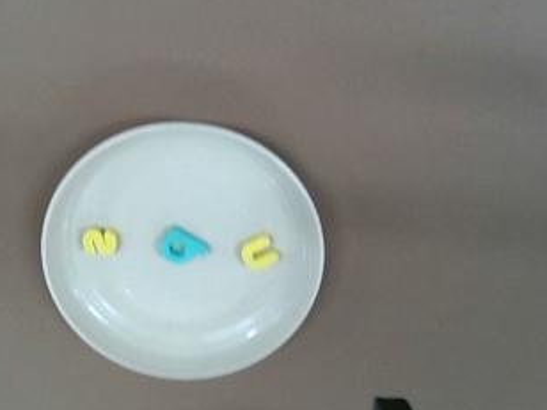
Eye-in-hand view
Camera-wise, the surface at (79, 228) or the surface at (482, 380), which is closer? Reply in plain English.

Measured from the camera, the closer of the surface at (79, 228) and the surface at (482, 380) is the surface at (79, 228).

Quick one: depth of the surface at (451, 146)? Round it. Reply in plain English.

From where the picture was taken, the surface at (451, 146) is about 48 centimetres away.

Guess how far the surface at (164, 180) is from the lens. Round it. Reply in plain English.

The photo places the surface at (164, 180) at a depth of 48 centimetres.

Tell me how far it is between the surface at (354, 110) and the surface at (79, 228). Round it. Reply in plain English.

A string stretched from the surface at (354, 110) to the surface at (79, 228) would measure 21 centimetres.

